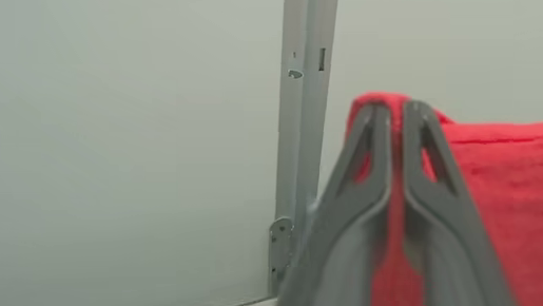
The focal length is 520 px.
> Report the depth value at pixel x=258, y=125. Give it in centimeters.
Approx. 60.0 cm
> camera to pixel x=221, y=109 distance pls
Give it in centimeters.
Approx. 58.1 cm
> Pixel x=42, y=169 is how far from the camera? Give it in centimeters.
Approx. 56.9 cm
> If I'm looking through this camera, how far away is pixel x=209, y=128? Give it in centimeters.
Approx. 59.0 cm
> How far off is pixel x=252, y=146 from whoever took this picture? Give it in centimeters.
Approx. 61.2 cm
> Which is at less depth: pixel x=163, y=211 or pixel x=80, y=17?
Pixel x=80, y=17
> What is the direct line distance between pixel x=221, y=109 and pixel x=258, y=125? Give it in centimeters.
Approx. 4.6 cm
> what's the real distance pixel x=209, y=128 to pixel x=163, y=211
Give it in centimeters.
Approx. 11.3 cm
